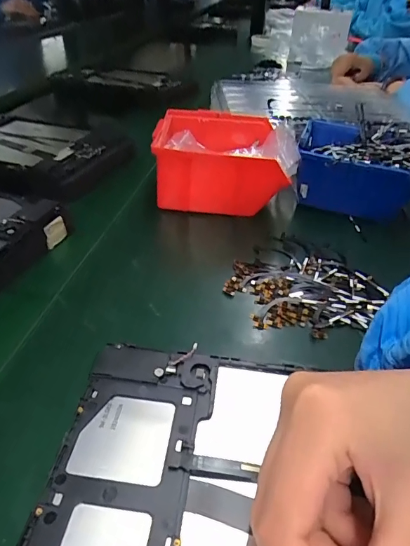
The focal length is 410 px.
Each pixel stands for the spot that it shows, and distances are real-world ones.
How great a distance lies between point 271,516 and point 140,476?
70mm

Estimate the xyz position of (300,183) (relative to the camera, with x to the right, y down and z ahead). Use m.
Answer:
(0.096, -0.089, 0.413)

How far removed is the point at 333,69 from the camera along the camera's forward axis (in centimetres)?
79.5

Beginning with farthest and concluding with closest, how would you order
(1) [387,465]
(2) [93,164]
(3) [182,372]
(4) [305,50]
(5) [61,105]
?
(4) [305,50], (5) [61,105], (2) [93,164], (3) [182,372], (1) [387,465]

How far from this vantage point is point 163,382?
22.0cm

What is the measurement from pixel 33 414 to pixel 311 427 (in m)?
0.169

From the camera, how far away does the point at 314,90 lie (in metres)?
0.603

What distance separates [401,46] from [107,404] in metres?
0.781

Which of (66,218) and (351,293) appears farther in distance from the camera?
(66,218)

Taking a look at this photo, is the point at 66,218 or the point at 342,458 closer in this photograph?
the point at 342,458

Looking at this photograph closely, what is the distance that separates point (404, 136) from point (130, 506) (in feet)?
1.409

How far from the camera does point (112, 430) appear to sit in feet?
0.652

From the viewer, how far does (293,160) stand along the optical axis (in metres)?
0.386

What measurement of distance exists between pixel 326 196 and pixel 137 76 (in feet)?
1.558

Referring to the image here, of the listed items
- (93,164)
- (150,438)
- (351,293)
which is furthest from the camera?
(93,164)

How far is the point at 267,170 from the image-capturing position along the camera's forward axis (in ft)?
1.237

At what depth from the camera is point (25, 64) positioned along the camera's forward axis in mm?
1272

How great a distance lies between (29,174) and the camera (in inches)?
16.67

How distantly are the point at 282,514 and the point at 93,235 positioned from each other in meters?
0.317

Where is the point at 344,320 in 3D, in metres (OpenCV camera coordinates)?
(0.100, 0.034, 0.299)

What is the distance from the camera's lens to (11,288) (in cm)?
31.3

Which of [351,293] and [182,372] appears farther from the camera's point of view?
[351,293]

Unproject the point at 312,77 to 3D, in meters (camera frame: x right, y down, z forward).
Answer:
(0.219, -0.398, 0.833)
